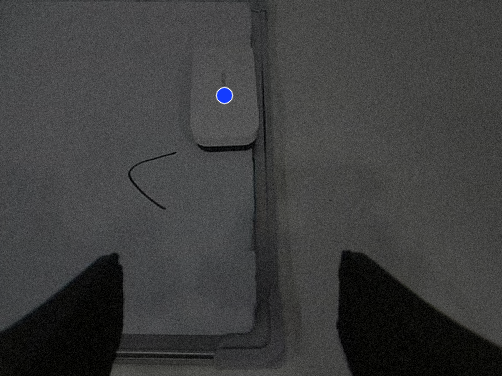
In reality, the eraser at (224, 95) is 6 cm wide.
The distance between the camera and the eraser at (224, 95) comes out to 39 cm.
